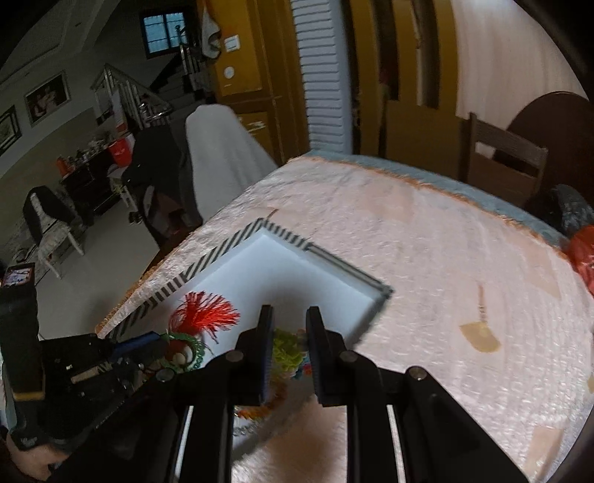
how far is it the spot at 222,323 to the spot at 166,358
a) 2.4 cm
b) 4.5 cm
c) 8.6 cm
c
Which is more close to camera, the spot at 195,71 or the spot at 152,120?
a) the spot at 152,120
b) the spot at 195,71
a
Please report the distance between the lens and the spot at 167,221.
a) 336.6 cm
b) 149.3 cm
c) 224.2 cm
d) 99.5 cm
d
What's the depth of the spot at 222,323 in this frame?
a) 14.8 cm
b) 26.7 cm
b
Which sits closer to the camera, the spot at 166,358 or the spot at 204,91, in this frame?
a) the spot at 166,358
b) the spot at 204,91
a
